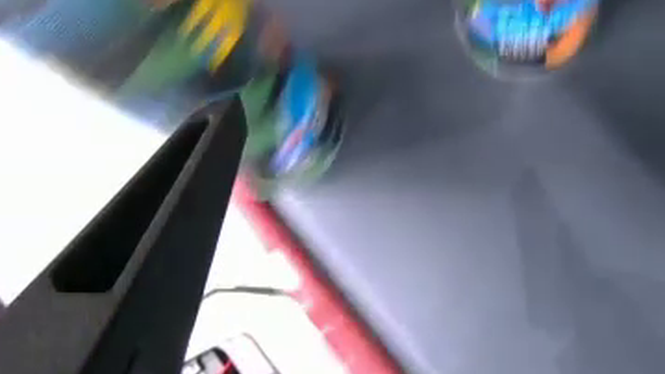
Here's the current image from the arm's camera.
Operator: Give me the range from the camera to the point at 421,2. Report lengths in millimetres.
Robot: 295
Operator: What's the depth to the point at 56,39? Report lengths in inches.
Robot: 5.9
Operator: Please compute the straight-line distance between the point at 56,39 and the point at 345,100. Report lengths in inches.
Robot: 6.3
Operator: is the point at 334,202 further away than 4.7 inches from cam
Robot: yes
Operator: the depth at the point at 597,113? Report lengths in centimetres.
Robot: 25.8
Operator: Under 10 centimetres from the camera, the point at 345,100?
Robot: no
